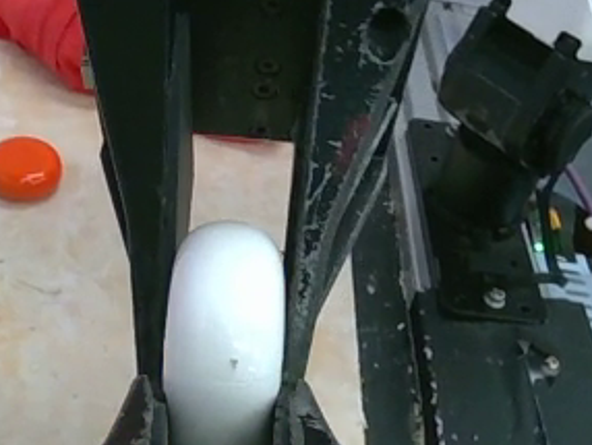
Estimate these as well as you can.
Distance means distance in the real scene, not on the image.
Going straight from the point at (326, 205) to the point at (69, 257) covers 35.2 cm.
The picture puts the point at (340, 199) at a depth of 15.7 cm.
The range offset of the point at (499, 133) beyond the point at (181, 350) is 35.8 cm.
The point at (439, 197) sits 57.2 cm from the camera.
